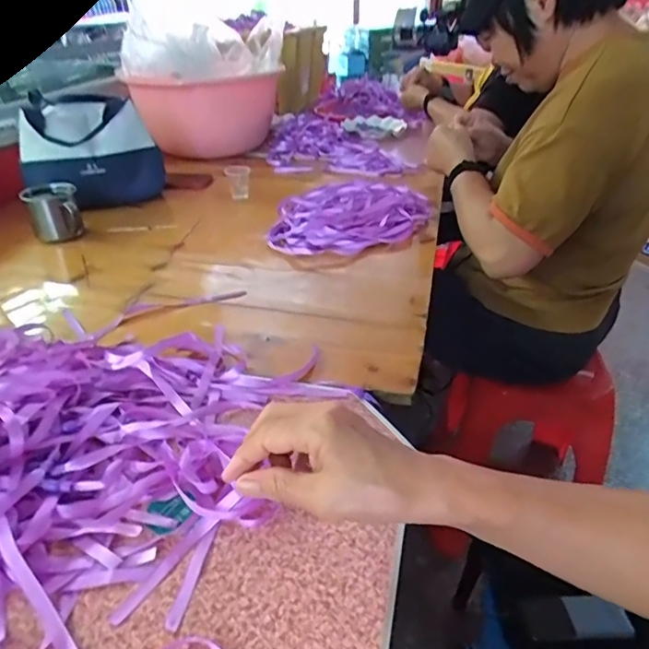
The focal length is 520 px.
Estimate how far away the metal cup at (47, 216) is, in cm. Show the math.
Edges: (45, 184), (58, 242)
Real size ≈ 10.1 cm
Apparent size = sqrt((58 - 45)^2 + (242 - 184)^2) = 59 px
Distance from the camera = focal length * real size / apparent size = 520 * 10.1 / 59 = 89.0 cm
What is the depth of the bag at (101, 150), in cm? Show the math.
Edges: (19, 153), (162, 153)
Real size ≈ 27.6 cm
Apparent size = 162 - 19 = 143 px
Distance from the camera = focal length * real size / apparent size = 520 * 27.6 / 143 = 100.4 cm
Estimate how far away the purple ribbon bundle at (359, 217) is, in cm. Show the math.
Edges: (269, 230), (431, 213)
Real size ≈ 28.9 cm
Apparent size = sqrt((431 - 269)^2 + (230 - 213)^2) = 163 px
Distance from the camera = focal length * real size / apparent size = 520 * 28.9 / 163 = 92.2 cm
